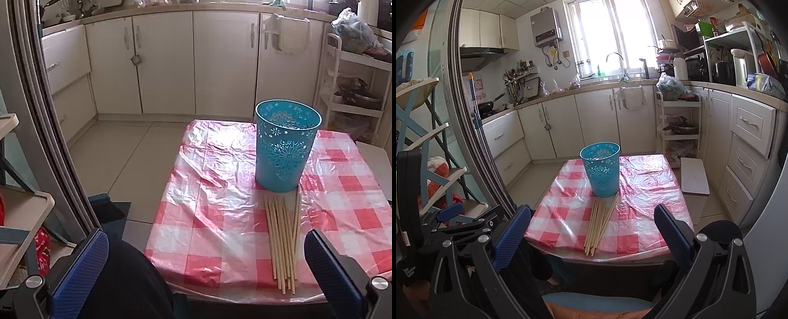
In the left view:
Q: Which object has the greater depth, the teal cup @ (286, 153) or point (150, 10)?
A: point (150, 10)
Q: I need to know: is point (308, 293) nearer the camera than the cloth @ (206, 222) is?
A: yes
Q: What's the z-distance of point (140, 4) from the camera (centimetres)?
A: It's 126.5 cm away.
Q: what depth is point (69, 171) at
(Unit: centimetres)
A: Point (69, 171) sits about 51.8 cm away.
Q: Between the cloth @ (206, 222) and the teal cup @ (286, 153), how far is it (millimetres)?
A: They're about 189 mm apart.
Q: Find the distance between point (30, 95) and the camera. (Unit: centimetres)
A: Depth: 36.6 cm.
